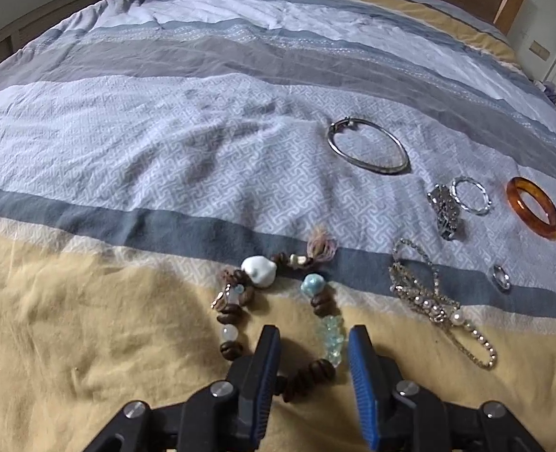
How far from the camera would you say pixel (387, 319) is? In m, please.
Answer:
0.133 m
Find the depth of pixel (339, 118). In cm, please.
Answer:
24.3 cm
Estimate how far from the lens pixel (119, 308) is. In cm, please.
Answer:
11.9 cm
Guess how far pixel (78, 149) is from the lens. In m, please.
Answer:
0.189 m
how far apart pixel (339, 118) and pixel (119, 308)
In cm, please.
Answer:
22.1 cm
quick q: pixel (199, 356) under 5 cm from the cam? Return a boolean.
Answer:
False
